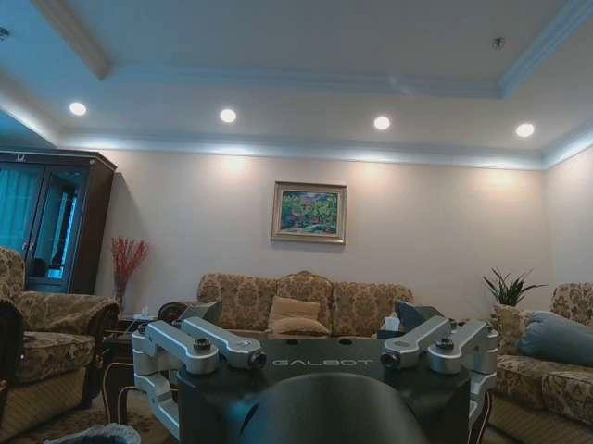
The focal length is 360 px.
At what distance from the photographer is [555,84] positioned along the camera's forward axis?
2.889 meters

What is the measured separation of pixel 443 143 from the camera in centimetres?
401.1

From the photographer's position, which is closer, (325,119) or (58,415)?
(58,415)

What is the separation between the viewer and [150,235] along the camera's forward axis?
383.7cm

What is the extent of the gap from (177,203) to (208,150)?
0.687 meters

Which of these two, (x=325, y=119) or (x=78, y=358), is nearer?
(x=78, y=358)

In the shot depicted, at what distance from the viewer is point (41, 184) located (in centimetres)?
352.0

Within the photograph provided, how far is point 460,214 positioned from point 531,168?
3.266 ft

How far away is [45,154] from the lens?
355.2cm

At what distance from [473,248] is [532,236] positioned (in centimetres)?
67.4

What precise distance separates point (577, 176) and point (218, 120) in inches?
143.72

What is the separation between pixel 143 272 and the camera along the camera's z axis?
12.277 ft

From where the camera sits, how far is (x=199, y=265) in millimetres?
3769

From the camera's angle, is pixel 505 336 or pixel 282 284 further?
pixel 282 284

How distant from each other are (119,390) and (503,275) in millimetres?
3697

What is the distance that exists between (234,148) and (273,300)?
69.45 inches

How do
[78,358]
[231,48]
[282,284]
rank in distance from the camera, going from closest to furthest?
[78,358], [231,48], [282,284]

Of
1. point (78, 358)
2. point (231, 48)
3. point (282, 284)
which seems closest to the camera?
point (78, 358)

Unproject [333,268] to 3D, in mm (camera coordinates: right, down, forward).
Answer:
(420, 453, 3771)

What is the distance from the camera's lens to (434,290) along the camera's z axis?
146.62 inches

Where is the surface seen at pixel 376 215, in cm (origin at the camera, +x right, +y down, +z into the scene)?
(90.2, -10.8, 390.2)

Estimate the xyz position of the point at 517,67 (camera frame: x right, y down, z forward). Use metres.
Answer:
(1.765, -1.245, 2.818)

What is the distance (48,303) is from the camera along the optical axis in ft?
7.441
